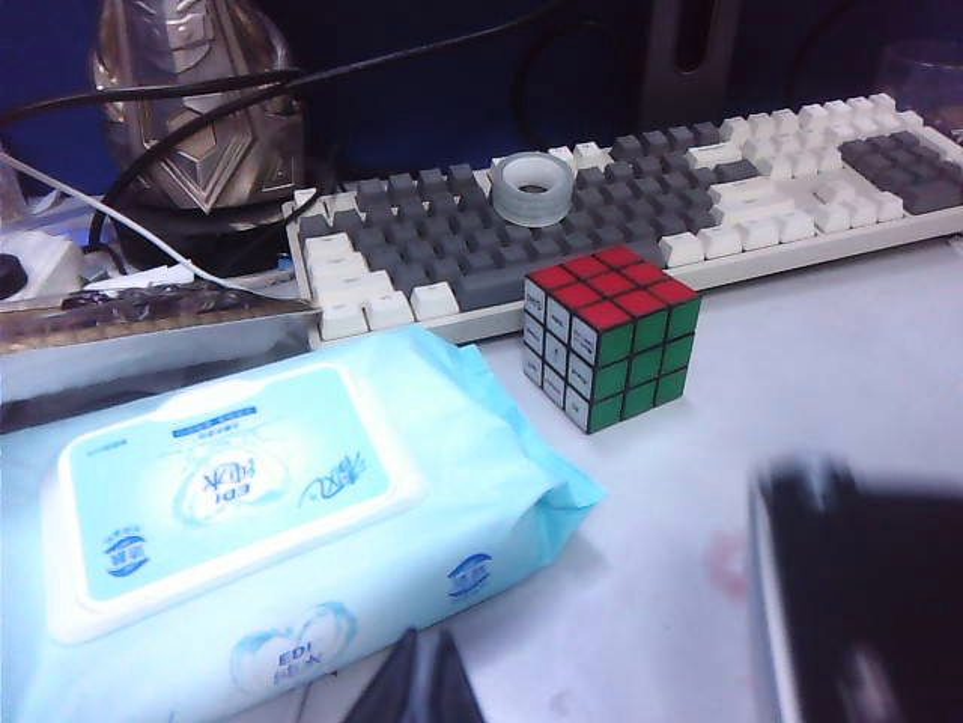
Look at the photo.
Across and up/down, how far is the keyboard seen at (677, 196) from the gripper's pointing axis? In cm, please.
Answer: The gripper should go 11.7 cm right and 3.3 cm down.
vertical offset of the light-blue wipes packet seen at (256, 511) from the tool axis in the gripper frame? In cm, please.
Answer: It's 6.0 cm down in the gripper's frame.
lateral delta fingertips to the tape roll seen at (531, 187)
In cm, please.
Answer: 2.8 cm right, approximately.
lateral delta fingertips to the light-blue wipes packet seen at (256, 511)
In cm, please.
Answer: 6.3 cm left, approximately.
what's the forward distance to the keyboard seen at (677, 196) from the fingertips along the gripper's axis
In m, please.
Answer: About 0.348 m.
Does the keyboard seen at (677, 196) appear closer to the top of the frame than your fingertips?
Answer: Yes.
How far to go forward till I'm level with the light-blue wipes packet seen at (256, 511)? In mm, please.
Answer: The light-blue wipes packet seen at (256, 511): 94 mm.
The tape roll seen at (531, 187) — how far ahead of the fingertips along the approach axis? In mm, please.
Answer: 349 mm ahead.
